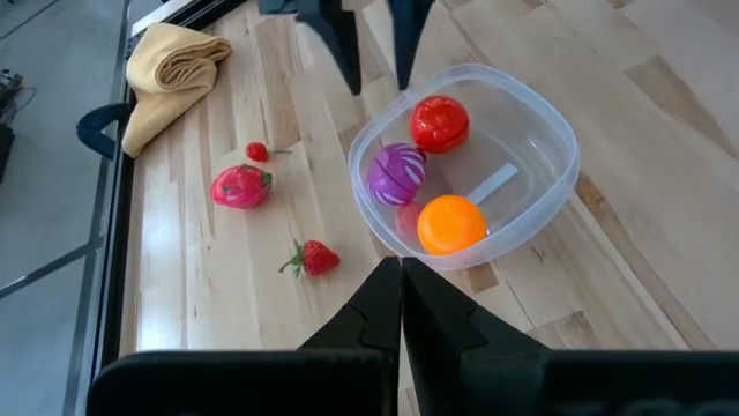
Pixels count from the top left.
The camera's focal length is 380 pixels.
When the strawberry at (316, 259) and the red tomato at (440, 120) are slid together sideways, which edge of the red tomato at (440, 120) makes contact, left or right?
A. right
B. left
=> B.
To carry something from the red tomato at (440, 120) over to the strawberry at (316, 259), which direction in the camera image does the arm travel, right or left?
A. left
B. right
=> A.
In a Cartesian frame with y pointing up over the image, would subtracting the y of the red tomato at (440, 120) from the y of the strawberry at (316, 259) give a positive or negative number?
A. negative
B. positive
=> A.
